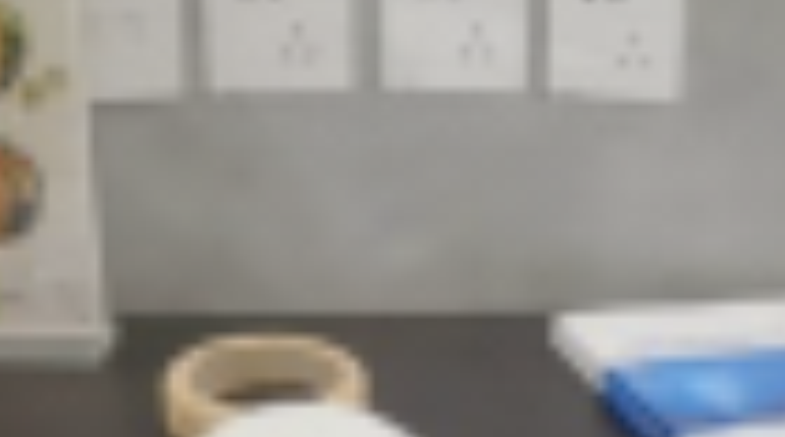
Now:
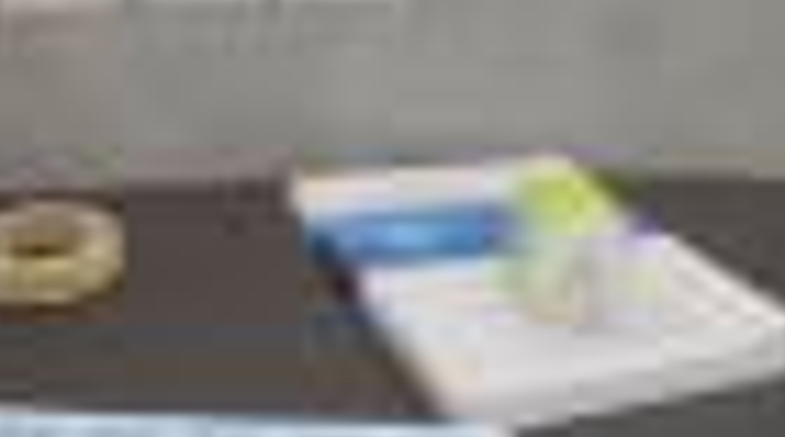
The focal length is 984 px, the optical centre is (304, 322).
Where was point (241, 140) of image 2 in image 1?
[490, 262]
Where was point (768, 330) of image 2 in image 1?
out of view
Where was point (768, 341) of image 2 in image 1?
out of view
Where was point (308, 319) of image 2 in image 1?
out of view
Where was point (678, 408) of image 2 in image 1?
out of view
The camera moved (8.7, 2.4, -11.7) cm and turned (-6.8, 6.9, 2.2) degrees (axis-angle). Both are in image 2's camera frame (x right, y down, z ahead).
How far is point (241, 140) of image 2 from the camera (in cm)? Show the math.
Same point in image 1: (490, 262)
Lens distortion: small
Without the rotation = (490, 262) rotated by (6.8, -6.9, -2.2) degrees = (366, 140)
Shift in x = 366 - 241 = 125 px
Pixels from centre = 366 - 304 = 62 px
Depth = (focal length * move right - pixels from centre * move ahead) / shift = (984 * 8.7 - 62 * (-11.7)) / 125 = (8560.8 - (-725.4)) / 125 = 9286.2 / 125 = 74.3 cm
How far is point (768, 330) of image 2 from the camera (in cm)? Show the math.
Same point in image 1: out of view, so can't triangulate
Depth: about 49.3 cm
